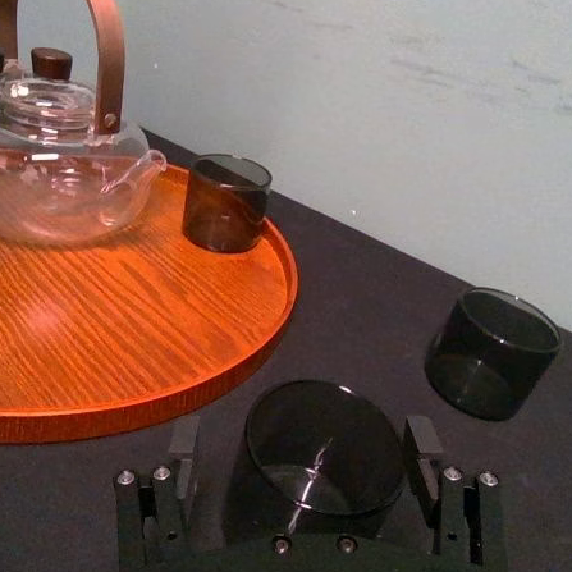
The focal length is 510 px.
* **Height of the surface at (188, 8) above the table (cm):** 14.9
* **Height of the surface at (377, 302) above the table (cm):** 0.0
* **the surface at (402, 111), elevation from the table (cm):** 12.3
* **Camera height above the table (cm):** 20.6
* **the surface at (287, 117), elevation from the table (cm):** 7.8
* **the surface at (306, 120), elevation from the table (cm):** 8.2
